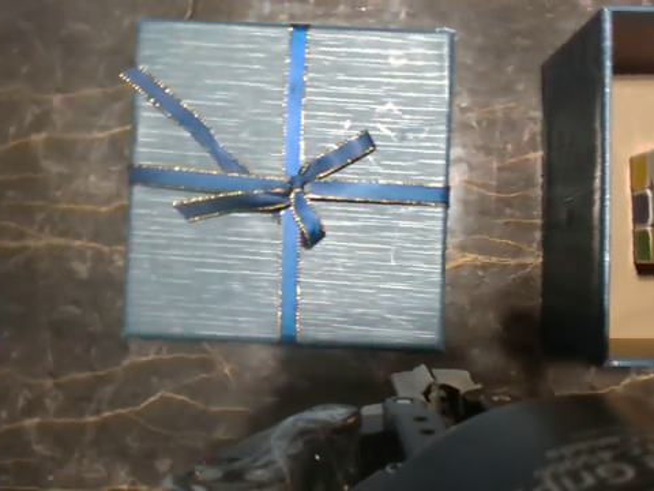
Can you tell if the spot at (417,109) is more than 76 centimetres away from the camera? No.
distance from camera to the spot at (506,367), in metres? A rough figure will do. About 0.33 metres from the camera.
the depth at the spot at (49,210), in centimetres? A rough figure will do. Close to 33 centimetres.
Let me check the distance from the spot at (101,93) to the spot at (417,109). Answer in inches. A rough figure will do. Approximately 7 inches.
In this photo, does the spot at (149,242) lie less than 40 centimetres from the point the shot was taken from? Yes.
